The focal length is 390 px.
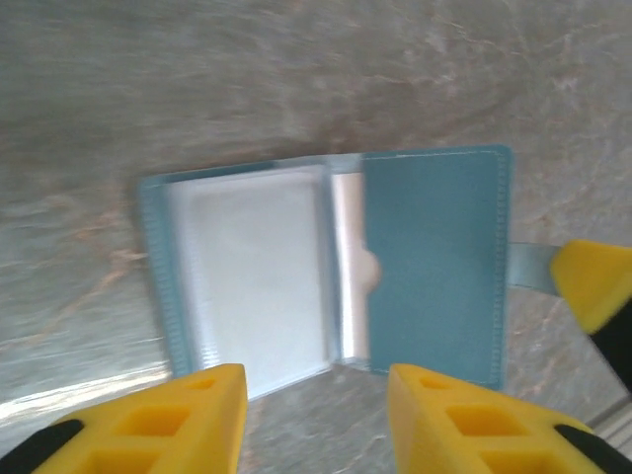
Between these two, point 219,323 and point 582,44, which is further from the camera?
point 582,44

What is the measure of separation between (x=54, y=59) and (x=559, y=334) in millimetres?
404

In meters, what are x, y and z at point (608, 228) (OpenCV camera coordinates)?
(0.281, -0.009, 0.363)

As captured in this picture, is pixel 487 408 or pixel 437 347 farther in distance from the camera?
pixel 437 347

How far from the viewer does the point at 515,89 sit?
251 mm

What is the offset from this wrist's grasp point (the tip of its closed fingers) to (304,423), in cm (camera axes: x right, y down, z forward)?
(-0.5, 6.4, 11.3)

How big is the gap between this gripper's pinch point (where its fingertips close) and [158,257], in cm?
8.8

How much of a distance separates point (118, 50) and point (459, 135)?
0.184 m

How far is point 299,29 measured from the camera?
0.165m

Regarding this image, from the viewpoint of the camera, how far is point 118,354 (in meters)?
0.150

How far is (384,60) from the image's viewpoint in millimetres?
192

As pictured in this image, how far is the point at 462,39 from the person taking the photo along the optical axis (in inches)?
8.58

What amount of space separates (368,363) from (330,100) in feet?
0.459

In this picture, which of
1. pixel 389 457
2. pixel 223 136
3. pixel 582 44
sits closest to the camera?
pixel 223 136

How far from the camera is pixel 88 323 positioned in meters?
0.143

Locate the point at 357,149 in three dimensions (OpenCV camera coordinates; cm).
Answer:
(2.3, -4.4, 19.3)

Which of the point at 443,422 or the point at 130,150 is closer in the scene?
the point at 443,422

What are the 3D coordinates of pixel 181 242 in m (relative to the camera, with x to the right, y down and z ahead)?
(-0.052, 0.002, 0.155)

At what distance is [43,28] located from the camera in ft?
0.396

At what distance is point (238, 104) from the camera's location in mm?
157

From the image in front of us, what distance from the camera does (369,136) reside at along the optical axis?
0.195m

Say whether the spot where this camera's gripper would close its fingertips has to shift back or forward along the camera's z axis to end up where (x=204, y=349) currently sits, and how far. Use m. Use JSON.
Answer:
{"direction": "forward", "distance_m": 0.075}

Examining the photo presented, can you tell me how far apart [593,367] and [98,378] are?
46.3cm

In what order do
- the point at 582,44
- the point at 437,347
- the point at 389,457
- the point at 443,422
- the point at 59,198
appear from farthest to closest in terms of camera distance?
the point at 582,44, the point at 389,457, the point at 437,347, the point at 59,198, the point at 443,422

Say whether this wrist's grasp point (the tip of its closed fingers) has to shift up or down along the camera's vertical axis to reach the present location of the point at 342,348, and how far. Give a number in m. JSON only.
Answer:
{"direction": "down", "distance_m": 0.025}

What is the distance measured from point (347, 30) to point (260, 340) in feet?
0.490

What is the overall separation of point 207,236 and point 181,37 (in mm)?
76
